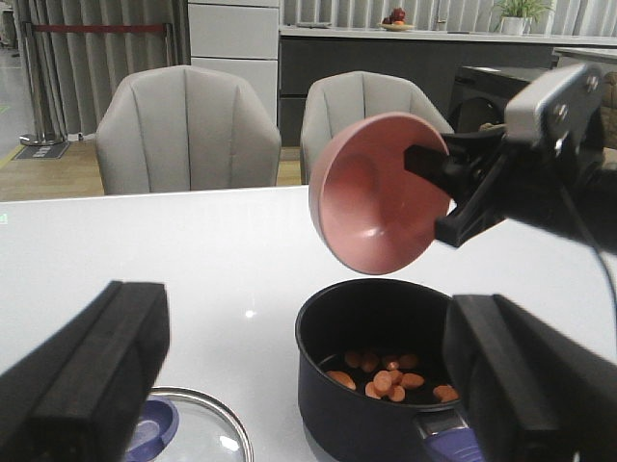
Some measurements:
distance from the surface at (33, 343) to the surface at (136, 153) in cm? 76.0 cm
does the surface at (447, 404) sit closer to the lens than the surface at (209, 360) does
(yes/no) yes
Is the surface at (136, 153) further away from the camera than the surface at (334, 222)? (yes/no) yes
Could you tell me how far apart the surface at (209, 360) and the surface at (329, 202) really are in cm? 22.0 cm
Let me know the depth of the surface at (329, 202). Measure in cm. 38.8 cm
